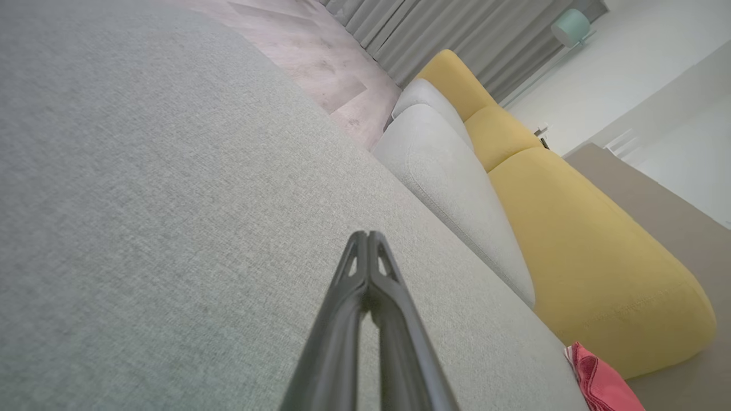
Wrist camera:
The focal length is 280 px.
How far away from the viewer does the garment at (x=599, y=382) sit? 16.8 inches
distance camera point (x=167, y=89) 7.9 inches
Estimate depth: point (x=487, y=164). 66.0 inches
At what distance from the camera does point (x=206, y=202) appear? 6.6 inches
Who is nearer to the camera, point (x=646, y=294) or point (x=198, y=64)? point (x=198, y=64)
